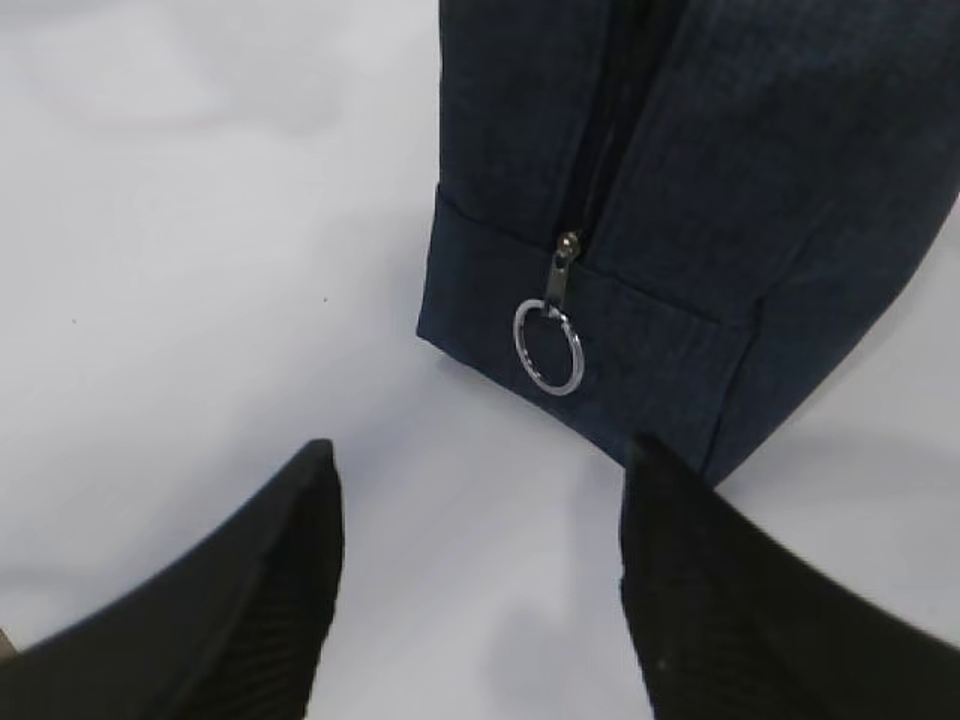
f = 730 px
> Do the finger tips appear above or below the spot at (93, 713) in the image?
Above
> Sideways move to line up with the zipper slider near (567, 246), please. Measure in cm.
Right by 2.6cm
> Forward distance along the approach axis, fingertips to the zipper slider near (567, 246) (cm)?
8.9cm
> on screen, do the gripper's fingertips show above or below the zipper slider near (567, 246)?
Below
